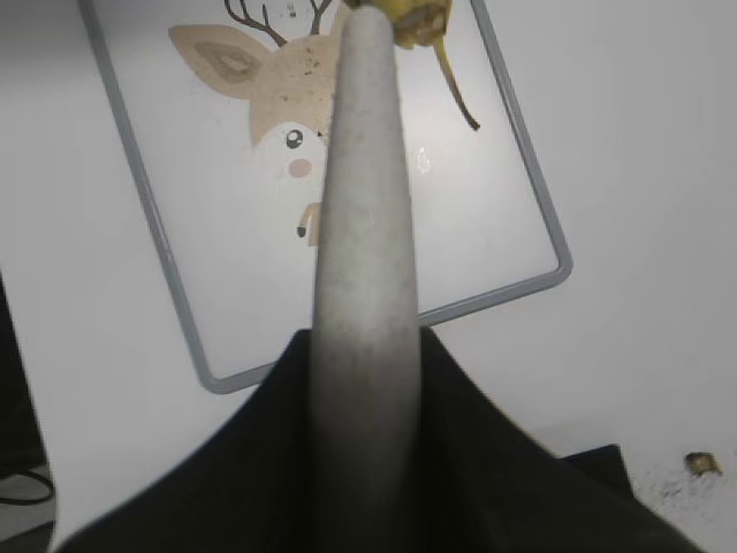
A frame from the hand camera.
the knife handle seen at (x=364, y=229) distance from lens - 9.5 centimetres
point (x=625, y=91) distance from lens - 33.5 centimetres
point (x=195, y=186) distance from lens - 33.6 centimetres
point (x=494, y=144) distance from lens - 33.4 centimetres
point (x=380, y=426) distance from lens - 8.5 centimetres
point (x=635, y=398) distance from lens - 33.1 centimetres
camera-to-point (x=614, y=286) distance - 33.3 centimetres
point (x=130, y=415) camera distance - 33.7 centimetres
